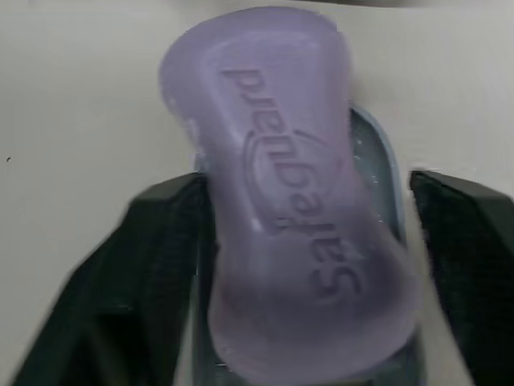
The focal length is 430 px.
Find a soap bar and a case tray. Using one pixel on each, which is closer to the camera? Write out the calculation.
Soap bar: pixel (279, 208), depth ~ 8.5 cm
Case tray: pixel (384, 151), depth ~ 11.2 cm
Compare the depths: 8.5 < 11.2
Closer to the camera: soap bar
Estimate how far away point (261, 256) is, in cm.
8.4
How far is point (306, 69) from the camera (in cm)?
9.8
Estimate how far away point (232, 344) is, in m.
0.08
